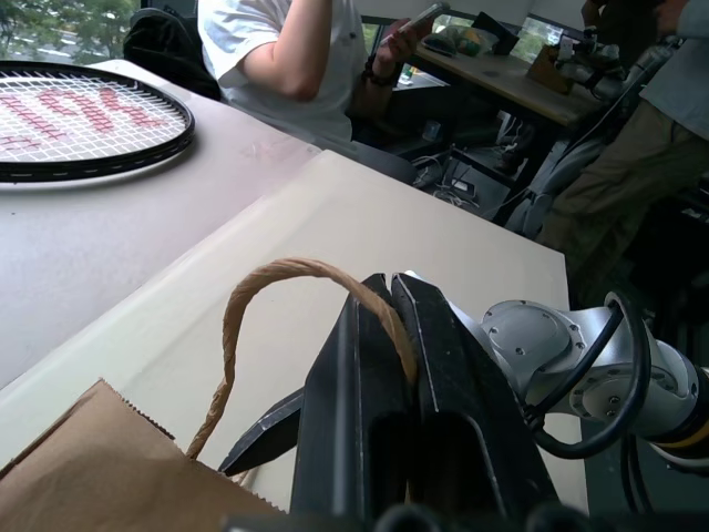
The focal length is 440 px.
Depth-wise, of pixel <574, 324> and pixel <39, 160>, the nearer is pixel <574, 324>.
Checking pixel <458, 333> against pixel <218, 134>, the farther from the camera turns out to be pixel <218, 134>.
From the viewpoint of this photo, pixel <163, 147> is 49.0 centimeters away.
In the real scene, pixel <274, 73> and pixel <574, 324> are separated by 69.2 centimeters, point to point.
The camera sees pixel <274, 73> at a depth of 76.7 centimeters.
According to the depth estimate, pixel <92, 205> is 40.4 centimeters from the camera.
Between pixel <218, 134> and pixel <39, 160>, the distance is 23.4 centimeters.
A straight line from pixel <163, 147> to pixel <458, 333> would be 50.1 centimeters long.
